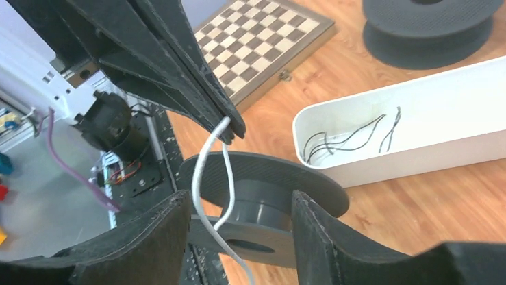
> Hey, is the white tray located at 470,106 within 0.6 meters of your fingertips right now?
yep
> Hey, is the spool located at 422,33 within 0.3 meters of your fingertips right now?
nope
